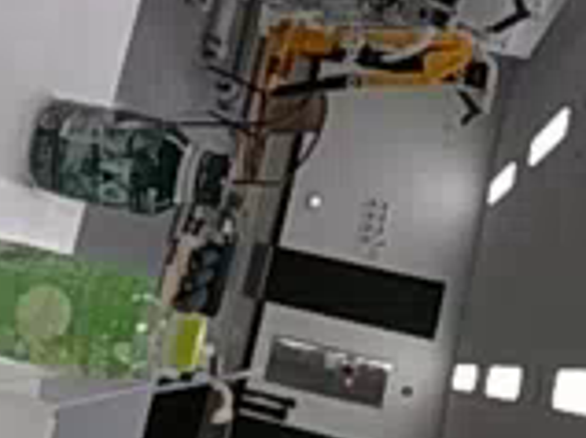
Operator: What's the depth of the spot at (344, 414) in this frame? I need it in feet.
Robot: 29.3
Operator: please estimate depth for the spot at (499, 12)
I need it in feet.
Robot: 14.2
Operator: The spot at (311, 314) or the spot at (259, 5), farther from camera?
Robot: spot at (311, 314)
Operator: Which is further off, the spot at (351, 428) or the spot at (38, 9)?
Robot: spot at (351, 428)
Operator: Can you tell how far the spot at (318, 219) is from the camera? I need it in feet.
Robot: 29.2
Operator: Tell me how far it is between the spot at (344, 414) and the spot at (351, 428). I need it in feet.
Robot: 0.6
